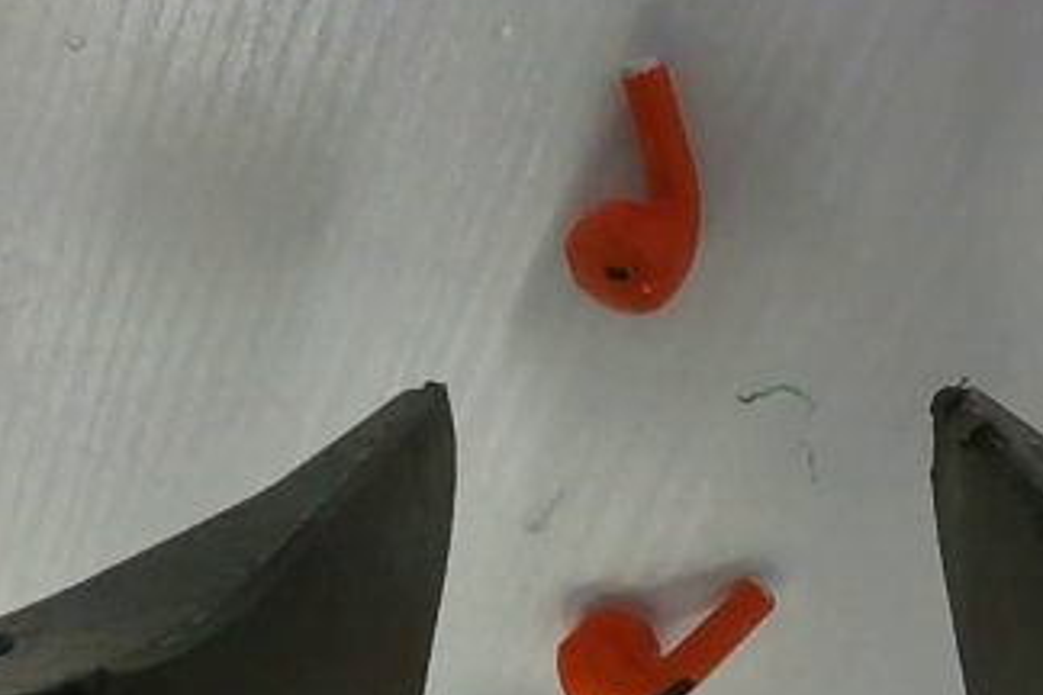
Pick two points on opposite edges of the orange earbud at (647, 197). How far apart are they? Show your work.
Physical size ≈ 2.7 cm
Opposite edges: (610, 308), (679, 107)
Size in the image = √((679 - 610)² + (308 - 107)²) = 213 px
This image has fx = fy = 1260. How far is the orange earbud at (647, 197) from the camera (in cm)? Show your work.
Depth = focal length × physical size / size in the image = 1260 × 2.7 / 213 = 16.0 cm
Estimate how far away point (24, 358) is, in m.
0.17
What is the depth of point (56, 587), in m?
0.18
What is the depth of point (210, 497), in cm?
17.9
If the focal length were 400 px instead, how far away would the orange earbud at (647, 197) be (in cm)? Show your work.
Depth = focal length × physical size / size in the image = 400 × 2.7 / 213 = 5.1 cm
